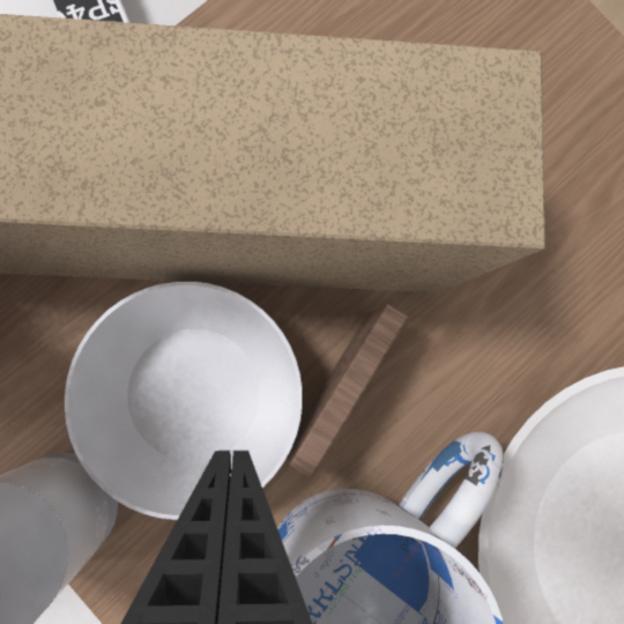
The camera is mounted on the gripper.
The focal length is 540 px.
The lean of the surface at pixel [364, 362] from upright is 90°.
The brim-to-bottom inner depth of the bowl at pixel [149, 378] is 31mm.
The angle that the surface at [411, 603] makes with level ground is 0°.
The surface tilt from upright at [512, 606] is 66°.
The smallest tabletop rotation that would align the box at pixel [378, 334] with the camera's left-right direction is 58°.
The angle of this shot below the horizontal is 81°.
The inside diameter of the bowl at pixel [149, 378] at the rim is 82mm.
